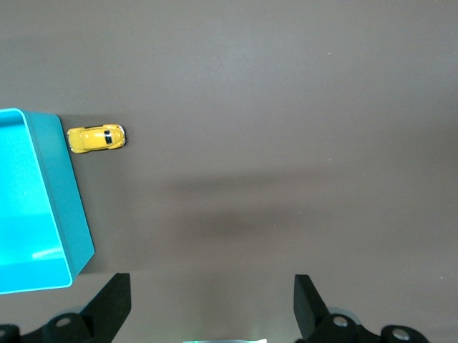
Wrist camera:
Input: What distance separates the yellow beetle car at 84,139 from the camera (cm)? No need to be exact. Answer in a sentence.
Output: From the lens, the yellow beetle car at 84,139 is about 51cm away.
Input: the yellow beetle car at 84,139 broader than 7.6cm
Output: no
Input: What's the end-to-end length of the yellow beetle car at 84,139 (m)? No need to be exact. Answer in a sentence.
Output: The true length of the yellow beetle car at 84,139, not its pixel size, is 0.10m.
